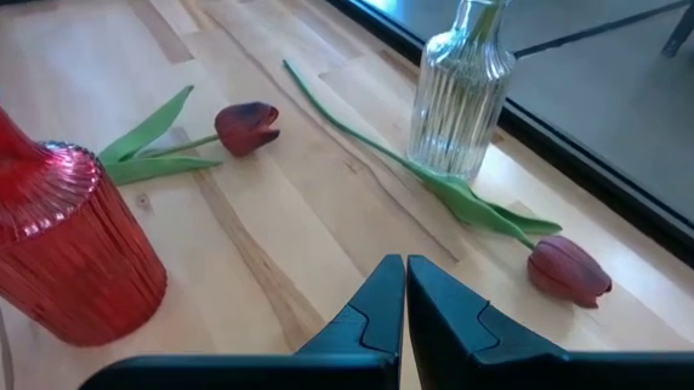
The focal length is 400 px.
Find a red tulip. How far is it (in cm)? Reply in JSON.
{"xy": [567, 273], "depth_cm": 21.6}
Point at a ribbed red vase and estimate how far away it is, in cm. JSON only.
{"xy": [77, 270], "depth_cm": 16.1}
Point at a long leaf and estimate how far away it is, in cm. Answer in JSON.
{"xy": [481, 213], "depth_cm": 25.1}
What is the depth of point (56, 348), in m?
0.197
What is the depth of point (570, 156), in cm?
30.2
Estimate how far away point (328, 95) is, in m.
0.357
